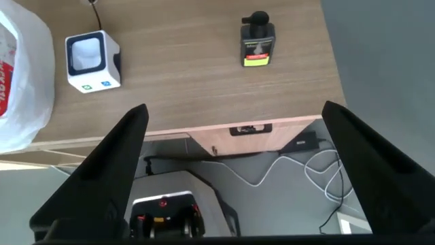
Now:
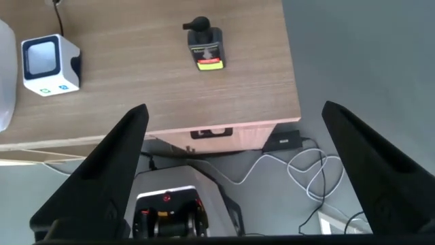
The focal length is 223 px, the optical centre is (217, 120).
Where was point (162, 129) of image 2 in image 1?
[208, 125]
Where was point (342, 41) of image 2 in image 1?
[353, 45]
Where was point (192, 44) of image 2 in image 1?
[246, 39]
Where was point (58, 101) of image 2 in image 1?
[98, 97]
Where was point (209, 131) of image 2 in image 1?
[252, 126]
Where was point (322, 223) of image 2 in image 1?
[342, 224]
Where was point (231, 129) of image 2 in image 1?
[270, 125]
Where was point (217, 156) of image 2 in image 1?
[234, 158]
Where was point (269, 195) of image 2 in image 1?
[287, 197]
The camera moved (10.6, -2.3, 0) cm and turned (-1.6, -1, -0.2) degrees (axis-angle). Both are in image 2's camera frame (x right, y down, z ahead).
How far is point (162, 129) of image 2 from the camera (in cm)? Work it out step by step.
Match in image 1: (208, 125)
Lens distortion: small
With the camera's turn undone = (208, 125) rotated by (1.6, 1, 0.2) degrees = (212, 119)
Parallax in x = 212 − 162 = 50 px
Pixels from centre = 212 − 217 = -5 px
Depth = (focal length × move right − pixels from centre × move ahead) ÷ parallax = (223 × 10.6 − (-5) × 0) ÷ 50 = (2363.8 − 0) ÷ 50 = 2363.8 ÷ 50 = 47.3 cm
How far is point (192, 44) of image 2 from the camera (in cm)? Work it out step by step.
Match in image 1: (246, 39)
Lens distortion: small
With the camera's turn undone = (246, 39) rotated by (1.6, 1, 0.2) degrees = (251, 32)
Parallax in x = 251 − 192 = 59 px
Pixels from centre = 251 − 217 = 34 px
Depth = (focal length × move right − pixels from centre × move ahead) ÷ parallax = (223 × 10.6 − 34 × 0) ÷ 59 = (2363.8 − 0) ÷ 59 = 2363.8 ÷ 59 = 40.1 cm
